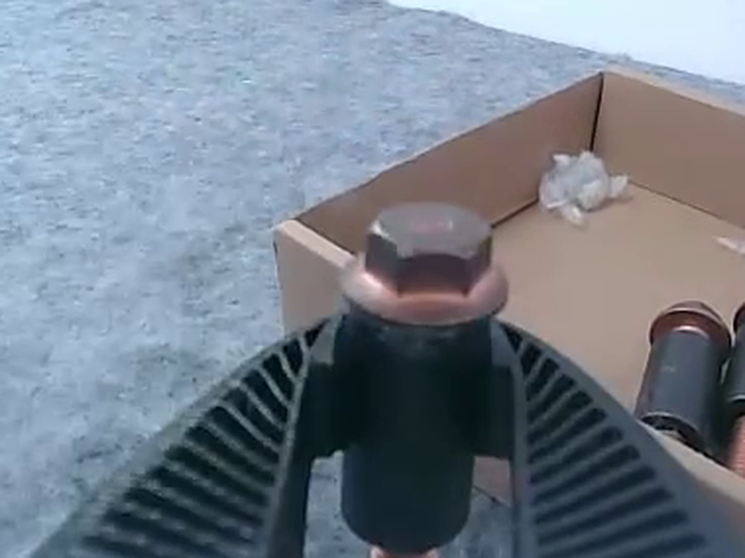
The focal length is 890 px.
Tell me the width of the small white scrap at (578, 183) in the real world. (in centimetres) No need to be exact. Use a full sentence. The width across the small white scrap at (578, 183) works out to 2 cm.
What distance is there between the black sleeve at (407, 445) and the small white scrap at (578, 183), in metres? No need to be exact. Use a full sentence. The vector from the black sleeve at (407, 445) to the small white scrap at (578, 183) has a length of 0.21 m.
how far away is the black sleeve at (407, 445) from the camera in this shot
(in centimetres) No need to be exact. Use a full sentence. From the lens, the black sleeve at (407, 445) is about 12 cm away.
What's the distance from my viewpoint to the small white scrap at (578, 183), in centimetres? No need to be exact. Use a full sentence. The small white scrap at (578, 183) is at a depth of 32 cm.
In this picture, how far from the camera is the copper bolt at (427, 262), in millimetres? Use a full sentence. The copper bolt at (427, 262) sits 111 mm from the camera.
